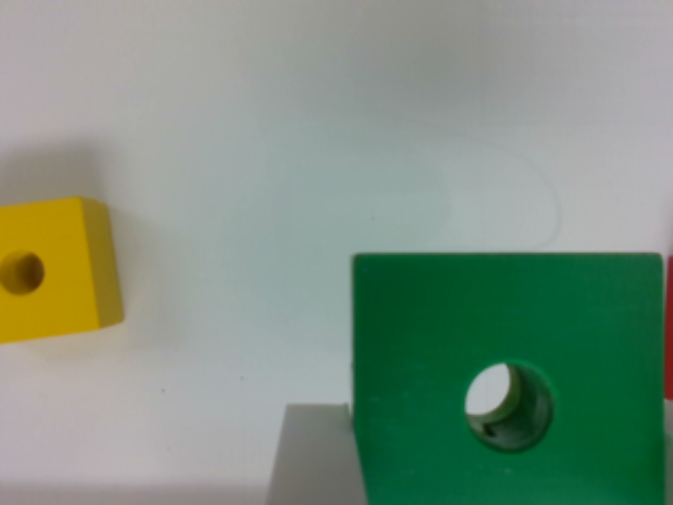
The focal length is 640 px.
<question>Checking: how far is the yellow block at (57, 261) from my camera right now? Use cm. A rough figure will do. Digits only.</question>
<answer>23</answer>
